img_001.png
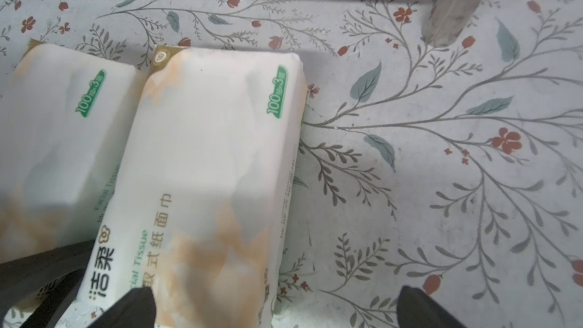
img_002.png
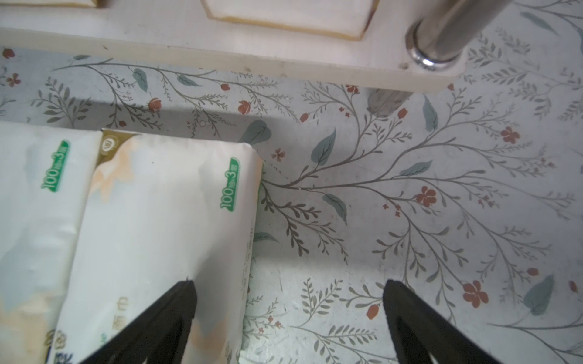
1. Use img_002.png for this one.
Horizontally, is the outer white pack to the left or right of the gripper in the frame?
left
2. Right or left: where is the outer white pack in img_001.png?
left
